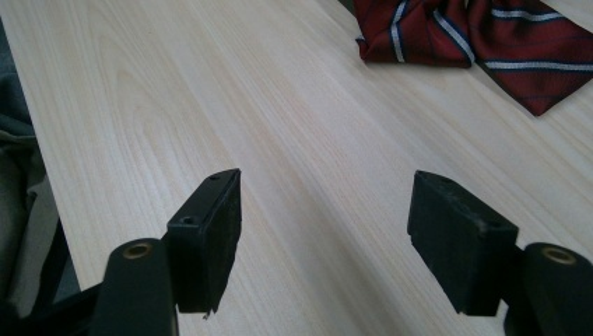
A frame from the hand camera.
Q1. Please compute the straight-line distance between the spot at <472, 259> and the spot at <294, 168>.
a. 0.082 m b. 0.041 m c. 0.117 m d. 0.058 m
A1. c. 0.117 m

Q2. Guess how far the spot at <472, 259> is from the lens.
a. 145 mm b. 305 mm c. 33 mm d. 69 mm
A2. d. 69 mm

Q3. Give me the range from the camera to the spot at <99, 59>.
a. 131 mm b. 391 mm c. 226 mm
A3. c. 226 mm

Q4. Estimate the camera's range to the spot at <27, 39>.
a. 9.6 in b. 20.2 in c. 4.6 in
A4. a. 9.6 in

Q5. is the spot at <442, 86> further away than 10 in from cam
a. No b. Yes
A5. a. No

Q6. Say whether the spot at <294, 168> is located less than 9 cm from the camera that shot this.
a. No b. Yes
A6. a. No

